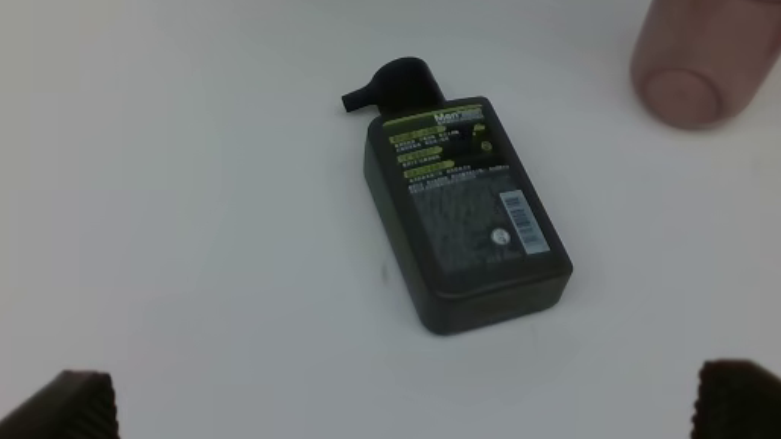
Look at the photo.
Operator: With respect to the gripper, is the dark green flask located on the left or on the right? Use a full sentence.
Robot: Aligning the TCP with the dark green flask requires a shift to the right.
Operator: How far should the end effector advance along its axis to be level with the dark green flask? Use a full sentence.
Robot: The along-axis distance from the fingertips to the dark green flask works out to 25.4 centimetres.
